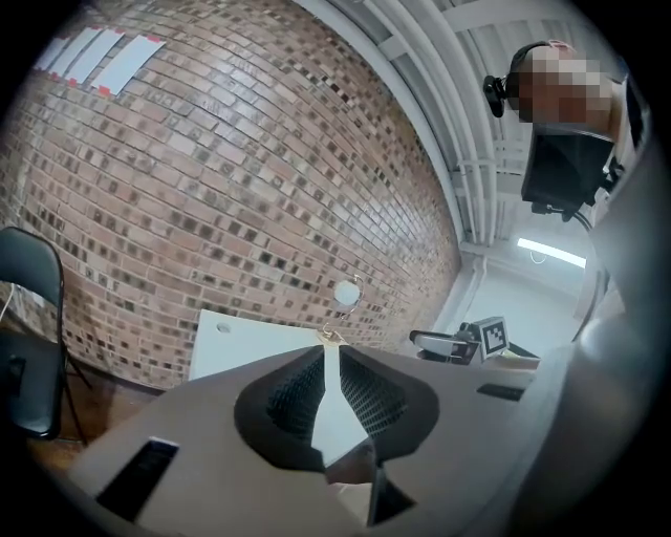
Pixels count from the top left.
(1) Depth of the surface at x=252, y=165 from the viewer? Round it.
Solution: 0.52 m
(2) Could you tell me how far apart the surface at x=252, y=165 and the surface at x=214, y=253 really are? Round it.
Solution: 0.38 m
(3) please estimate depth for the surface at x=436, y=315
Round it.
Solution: 2.84 m
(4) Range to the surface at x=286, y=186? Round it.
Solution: 0.62 m
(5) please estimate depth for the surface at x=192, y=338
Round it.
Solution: 0.56 m
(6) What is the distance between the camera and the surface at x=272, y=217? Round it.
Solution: 0.63 m
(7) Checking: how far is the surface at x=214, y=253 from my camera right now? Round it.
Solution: 0.54 m
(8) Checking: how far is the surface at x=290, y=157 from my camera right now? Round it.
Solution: 0.59 m
